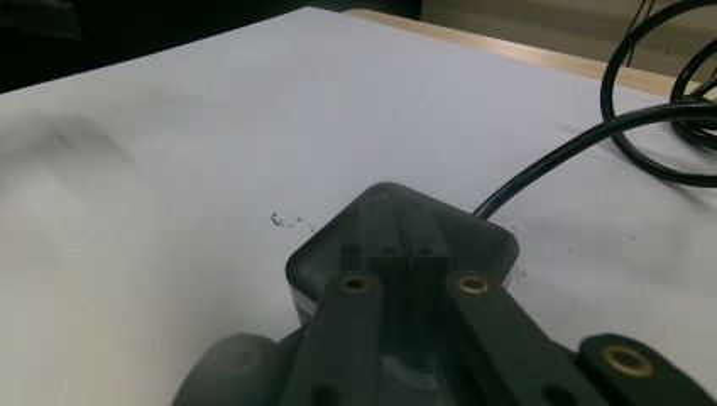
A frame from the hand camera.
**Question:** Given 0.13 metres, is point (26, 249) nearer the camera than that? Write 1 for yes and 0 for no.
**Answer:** 0

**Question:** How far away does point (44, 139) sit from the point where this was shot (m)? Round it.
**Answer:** Somewhere near 0.30 metres.

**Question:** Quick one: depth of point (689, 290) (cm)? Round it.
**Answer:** 17 centimetres.

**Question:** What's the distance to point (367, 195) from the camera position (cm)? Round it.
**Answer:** I'd estimate 13 centimetres.

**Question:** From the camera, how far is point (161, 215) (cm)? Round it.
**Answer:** Point (161, 215) sits about 23 centimetres away.

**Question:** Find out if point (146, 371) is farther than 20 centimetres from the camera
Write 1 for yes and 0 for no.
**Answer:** 0

